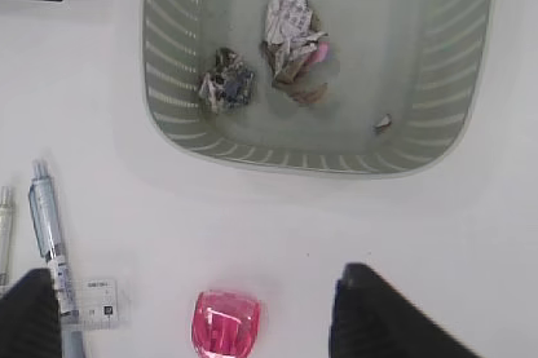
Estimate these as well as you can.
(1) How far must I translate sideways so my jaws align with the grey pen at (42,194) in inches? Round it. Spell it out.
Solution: three inches to the left
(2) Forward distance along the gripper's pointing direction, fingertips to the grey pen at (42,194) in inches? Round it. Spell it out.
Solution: ten inches
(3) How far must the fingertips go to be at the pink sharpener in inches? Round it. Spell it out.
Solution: ten inches
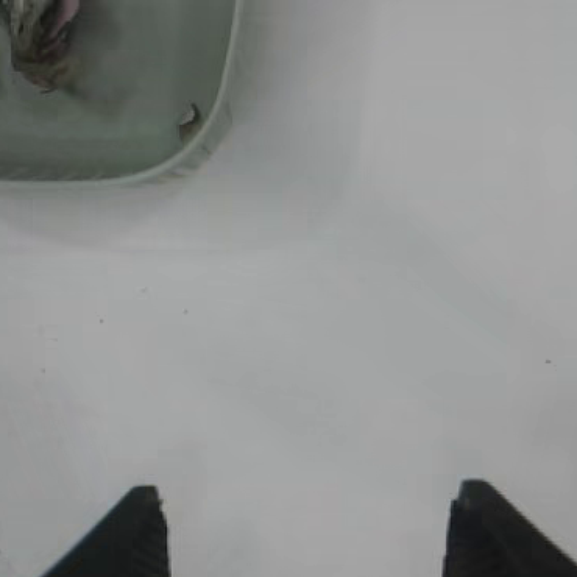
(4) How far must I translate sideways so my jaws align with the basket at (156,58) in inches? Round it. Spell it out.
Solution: two inches to the left
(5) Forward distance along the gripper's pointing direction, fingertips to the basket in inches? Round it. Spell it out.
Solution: nine inches
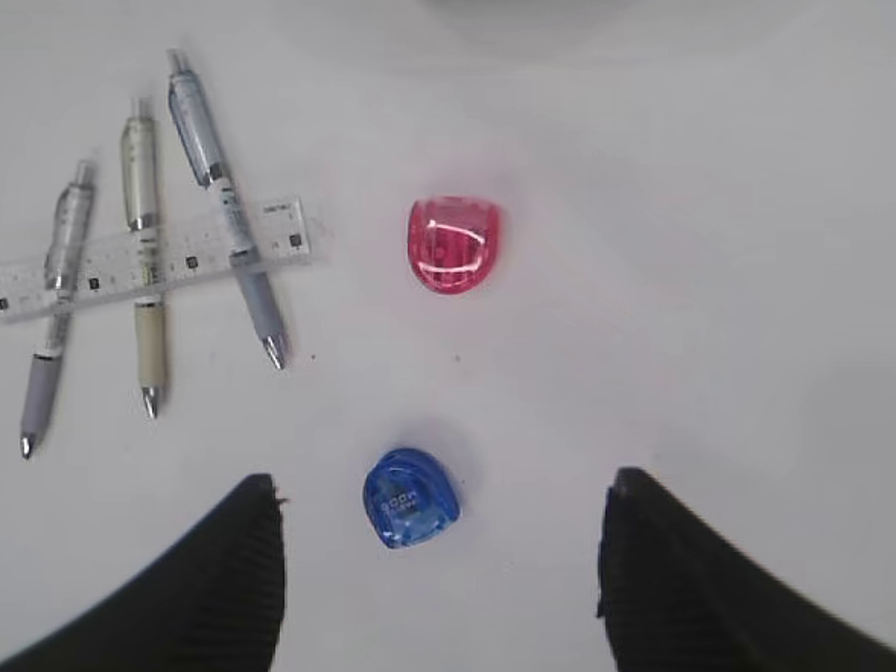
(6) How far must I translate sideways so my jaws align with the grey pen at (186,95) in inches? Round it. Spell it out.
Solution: four inches to the left
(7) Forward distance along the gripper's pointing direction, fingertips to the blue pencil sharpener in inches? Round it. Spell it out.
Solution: seven inches
